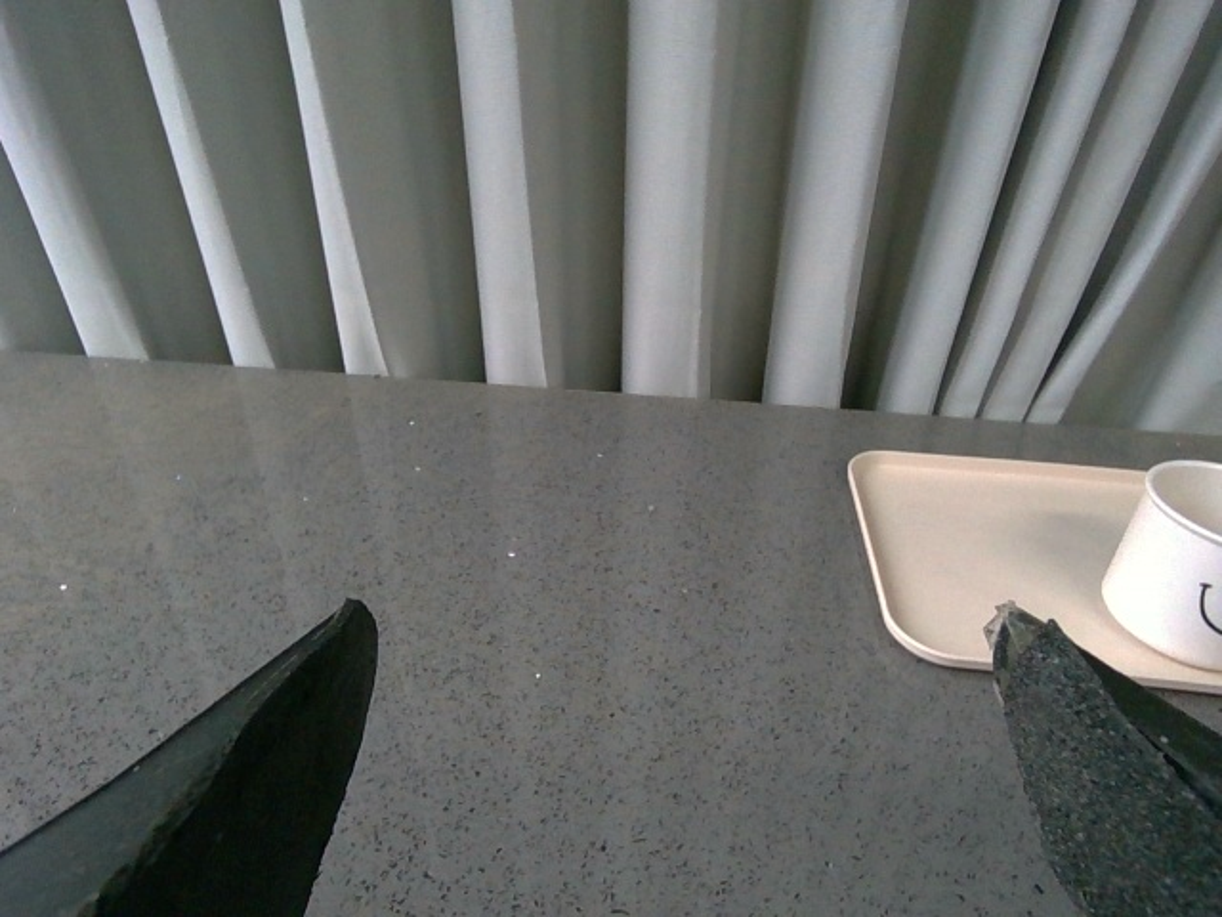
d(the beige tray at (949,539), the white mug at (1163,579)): 124 millimeters
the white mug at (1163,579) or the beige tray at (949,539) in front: the white mug
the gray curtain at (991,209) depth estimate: 572 millimeters
